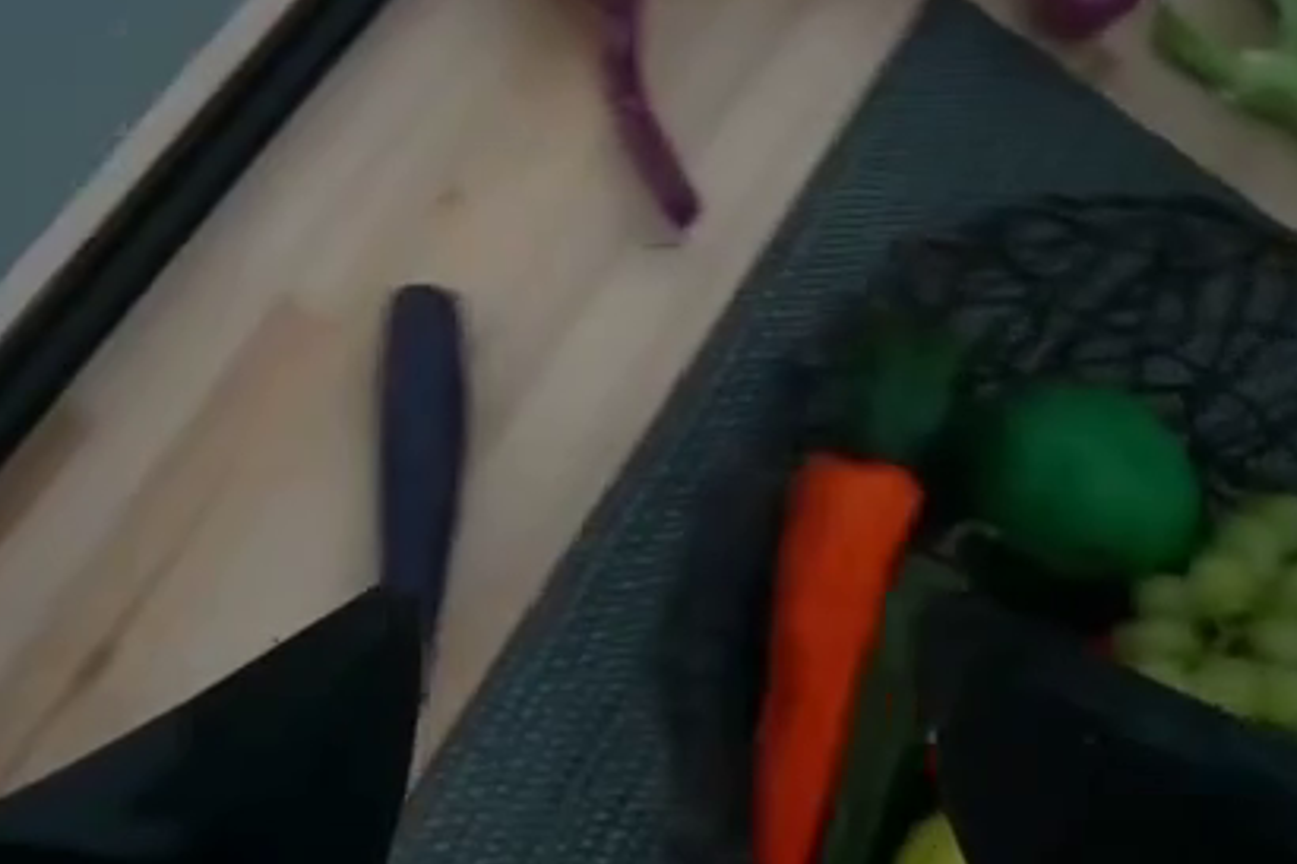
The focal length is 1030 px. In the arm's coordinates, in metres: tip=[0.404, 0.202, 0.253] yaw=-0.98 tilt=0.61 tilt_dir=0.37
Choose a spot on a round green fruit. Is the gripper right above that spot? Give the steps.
Round green fruit: at (1089, 476)
Spot straight below the gripper: (514, 698)
Offset right in the image: about 0.181 m
Offset up in the image: about 0.067 m
Image right, in the arm's axes = (cos(yaw), sin(yaw)) = (cos(-0.98), sin(-0.98)) = (0.557, -0.830)
Image up, in the arm's axes = (-sin(yaw), cos(yaw)) = (0.830, 0.557)
Move = offset right * image right + offset up * image up = 0.181 * (0.557, -0.830) + 0.067 * (0.830, 0.557) = (0.156, -0.113) m
New position = tip + move = (0.404, 0.202) + (0.156, -0.113) = (0.560, 0.089) m
Distance to move = sqrt(0.156^2 + (-0.113)^2) = 0.193 m
Lined up (within 0.02 m)? 0.193 >= 0.02, so no
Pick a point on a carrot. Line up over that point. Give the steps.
Carrot: at (827, 644)
Spot straight below the gripper: (514, 698)
Offset right in the image: about 0.096 m
Offset up in the image: about 0.015 m
Image right, in the arm's axes = (cos(yaw), sin(yaw)) = (cos(-0.98), sin(-0.98)) = (0.557, -0.830)
Image up, in the arm's axes = (-sin(yaw), cos(yaw)) = (0.830, 0.557)
Move = offset right * image right + offset up * image up = 0.096 * (0.557, -0.830) + 0.015 * (0.830, 0.557) = (0.066, -0.071) m
New position = tip + move = (0.404, 0.202) + (0.066, -0.071) = (0.470, 0.131) m
Distance to move = sqrt(0.066^2 + (-0.071)^2) = 0.097 m
Lined up already (within 0.02 m)? 0.097 >= 0.02, so no
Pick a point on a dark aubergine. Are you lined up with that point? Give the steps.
Dark aubergine: at (419, 435)
Spot straight below the gripper: (514, 698)
Offset right in the image: about -0.035 m
Offset up in the image: about 0.084 m
Image right, in the arm's axes = (cos(yaw), sin(yaw)) = (cos(-0.98), sin(-0.98)) = (0.557, -0.830)
Image up, in the arm's axes = (-sin(yaw), cos(yaw)) = (0.830, 0.557)
Move = offset right * image right + offset up * image up = -0.035 * (0.557, -0.830) + 0.084 * (0.830, 0.557) = (0.050, 0.076) m
New position = tip + move = (0.404, 0.202) + (0.050, 0.076) = (0.454, 0.278) m
Distance to move = sqrt(0.050^2 + 0.076^2) = 0.091 m
Lined up (within 0.02 m)? 0.091 >= 0.02, so no
